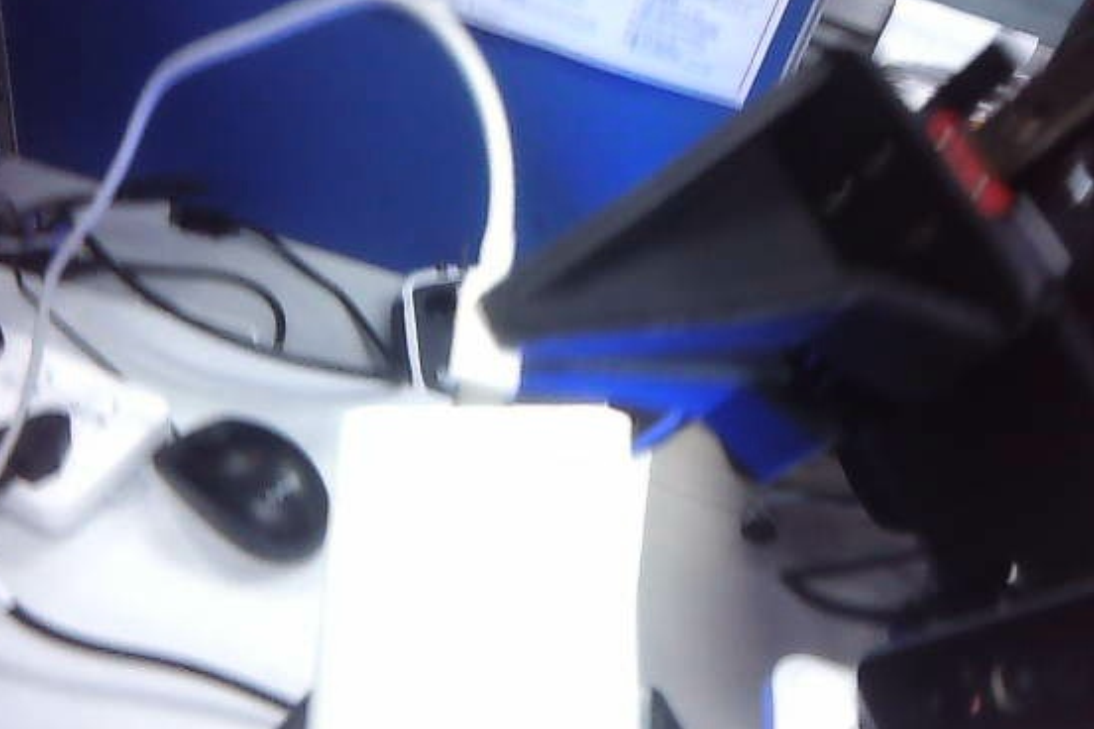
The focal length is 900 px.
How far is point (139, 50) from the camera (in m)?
0.72
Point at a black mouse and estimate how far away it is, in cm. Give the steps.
Position in the image: (246, 478)
Edge pixels: (199, 430), (316, 548)
Apparent size = √((316 - 199)² + (548 - 430)²) = 166 px
True size ≈ 9.5 cm
Distance = focal length · true size / apparent size = 900 · 9.5 / 166 = 51.5 cm
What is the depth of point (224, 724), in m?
0.42
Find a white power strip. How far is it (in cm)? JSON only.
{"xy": [117, 416], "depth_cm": 50.2}
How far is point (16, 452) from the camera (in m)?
0.45
